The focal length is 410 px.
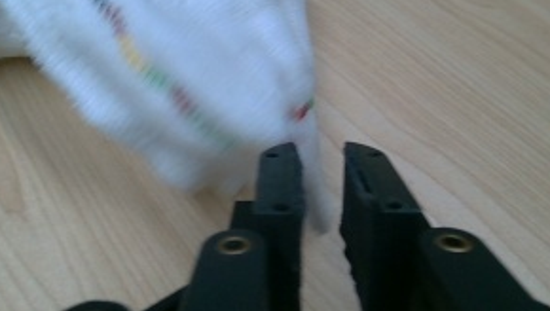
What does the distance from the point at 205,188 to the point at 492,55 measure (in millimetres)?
151

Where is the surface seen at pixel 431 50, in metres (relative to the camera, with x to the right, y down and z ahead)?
(0.076, -0.051, 0.197)

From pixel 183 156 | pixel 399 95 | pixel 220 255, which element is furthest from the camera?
pixel 399 95

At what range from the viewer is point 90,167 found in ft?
0.512

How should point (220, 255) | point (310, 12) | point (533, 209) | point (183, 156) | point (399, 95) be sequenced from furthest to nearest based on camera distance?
point (310, 12)
point (399, 95)
point (533, 209)
point (183, 156)
point (220, 255)

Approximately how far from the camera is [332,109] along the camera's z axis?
0.577 ft

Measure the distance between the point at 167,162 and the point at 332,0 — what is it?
125mm

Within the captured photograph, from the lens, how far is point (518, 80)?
191mm

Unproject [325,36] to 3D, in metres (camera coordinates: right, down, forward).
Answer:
(0.024, -0.057, 0.196)

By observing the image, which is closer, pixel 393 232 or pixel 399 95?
pixel 393 232

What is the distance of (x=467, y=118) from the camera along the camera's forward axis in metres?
0.178

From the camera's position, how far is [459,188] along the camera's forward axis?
0.162m

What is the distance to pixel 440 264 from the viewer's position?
0.062 metres

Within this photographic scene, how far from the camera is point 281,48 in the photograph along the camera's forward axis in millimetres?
150

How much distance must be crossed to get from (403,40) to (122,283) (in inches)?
6.36

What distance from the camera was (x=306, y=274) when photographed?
0.468 feet

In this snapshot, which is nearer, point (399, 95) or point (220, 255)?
point (220, 255)

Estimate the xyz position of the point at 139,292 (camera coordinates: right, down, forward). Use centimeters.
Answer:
(-4.4, 4.5, 13.6)

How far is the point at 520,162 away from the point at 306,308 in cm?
10.9

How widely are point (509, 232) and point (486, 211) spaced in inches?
0.42

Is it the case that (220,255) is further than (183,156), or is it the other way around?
(183,156)

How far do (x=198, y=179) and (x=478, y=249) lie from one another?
0.096 metres

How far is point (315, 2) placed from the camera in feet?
0.678
